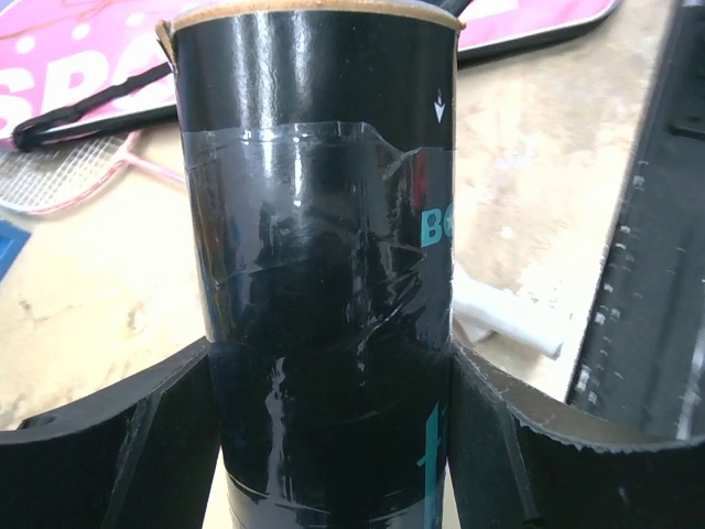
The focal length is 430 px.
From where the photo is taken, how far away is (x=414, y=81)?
0.262 ft

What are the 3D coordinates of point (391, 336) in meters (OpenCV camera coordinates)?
(0.007, 0.015, 0.091)

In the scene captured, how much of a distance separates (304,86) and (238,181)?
21mm

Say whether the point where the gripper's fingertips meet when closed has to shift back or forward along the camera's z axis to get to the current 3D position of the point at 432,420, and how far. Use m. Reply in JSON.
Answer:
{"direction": "back", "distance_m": 0.043}

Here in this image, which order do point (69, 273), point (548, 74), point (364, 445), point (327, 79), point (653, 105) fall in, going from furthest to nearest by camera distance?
point (69, 273) → point (548, 74) → point (653, 105) → point (364, 445) → point (327, 79)

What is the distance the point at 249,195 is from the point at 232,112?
0.049 feet

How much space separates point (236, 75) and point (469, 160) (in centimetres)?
31.4

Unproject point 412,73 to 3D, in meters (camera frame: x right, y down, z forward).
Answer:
(0.010, -0.036, 0.079)

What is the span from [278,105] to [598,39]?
1.356 ft

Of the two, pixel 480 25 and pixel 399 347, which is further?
pixel 480 25

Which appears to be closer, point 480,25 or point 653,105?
point 653,105

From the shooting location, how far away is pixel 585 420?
7.7 centimetres

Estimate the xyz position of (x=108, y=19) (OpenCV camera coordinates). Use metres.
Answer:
(-0.278, -0.275, 0.470)

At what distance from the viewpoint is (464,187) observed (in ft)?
1.164

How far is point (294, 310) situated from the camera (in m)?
0.085

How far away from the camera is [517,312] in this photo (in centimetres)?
26.6

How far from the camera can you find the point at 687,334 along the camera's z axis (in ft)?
0.921

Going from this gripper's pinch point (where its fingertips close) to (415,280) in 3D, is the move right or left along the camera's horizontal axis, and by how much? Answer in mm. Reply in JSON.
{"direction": "right", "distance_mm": 20}

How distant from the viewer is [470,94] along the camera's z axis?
1.256 ft

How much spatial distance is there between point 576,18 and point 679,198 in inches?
6.92

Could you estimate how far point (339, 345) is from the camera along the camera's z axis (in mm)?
88

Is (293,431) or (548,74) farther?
(548,74)

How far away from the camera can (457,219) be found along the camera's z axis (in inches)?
13.67

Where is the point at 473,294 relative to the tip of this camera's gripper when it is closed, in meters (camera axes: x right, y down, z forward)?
(0.082, -0.007, 0.130)

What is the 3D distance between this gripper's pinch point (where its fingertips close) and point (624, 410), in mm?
231

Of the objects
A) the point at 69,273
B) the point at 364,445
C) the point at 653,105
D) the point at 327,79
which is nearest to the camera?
the point at 327,79

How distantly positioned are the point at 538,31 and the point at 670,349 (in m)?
0.276
